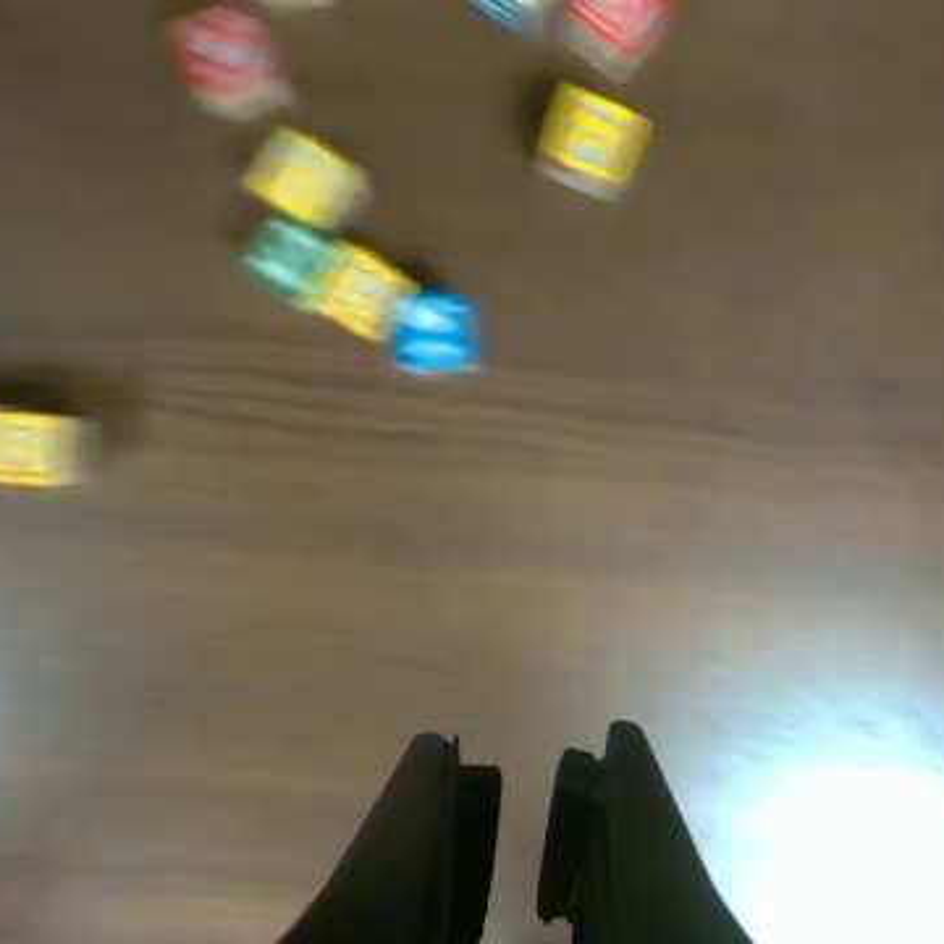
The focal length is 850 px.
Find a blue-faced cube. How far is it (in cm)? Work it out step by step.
Location: (436, 329)
Endpoints: (394, 333), (478, 333)
Size in the image = 478 − 394 = 84 px
Actual size ≈ 3.6 cm
Distance from the camera = focal length × actual size ÷ size in the image = 850 × 3.6 ÷ 84 = 36.4 cm
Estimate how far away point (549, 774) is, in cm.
40.9
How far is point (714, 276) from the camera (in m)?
0.393
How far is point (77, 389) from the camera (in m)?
0.392
